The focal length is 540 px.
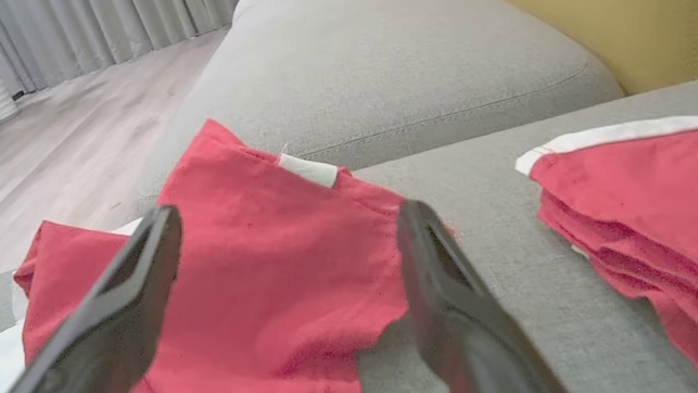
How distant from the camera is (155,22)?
3.446m

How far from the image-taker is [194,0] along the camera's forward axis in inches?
133.98

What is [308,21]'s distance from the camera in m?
0.956

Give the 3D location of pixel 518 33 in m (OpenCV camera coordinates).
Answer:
(0.197, -0.192, 0.649)

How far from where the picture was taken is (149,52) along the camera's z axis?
3.519 meters

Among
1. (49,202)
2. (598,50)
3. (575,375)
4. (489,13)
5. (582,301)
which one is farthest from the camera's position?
(49,202)

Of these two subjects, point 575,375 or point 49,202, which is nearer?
point 575,375

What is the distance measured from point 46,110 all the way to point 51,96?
1.276 feet

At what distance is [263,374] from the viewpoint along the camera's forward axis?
214mm

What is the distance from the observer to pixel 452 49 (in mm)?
630

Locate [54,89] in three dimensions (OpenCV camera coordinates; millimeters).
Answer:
(-2013, -733, 3433)

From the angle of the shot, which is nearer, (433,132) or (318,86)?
(433,132)

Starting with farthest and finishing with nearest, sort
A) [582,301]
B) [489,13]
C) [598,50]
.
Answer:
1. [489,13]
2. [598,50]
3. [582,301]

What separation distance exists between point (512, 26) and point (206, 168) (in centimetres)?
54.9

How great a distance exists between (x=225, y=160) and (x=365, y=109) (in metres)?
0.363

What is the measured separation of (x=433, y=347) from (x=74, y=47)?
4.025m

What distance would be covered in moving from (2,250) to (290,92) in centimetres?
119.7

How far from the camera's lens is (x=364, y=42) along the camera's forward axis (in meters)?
0.720

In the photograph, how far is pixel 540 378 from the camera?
71 millimetres

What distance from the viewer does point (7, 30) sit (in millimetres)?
3370

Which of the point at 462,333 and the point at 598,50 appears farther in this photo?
the point at 598,50

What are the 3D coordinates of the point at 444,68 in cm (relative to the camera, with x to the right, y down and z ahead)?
(10.3, -13.9, 59.6)

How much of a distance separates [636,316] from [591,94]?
390 mm
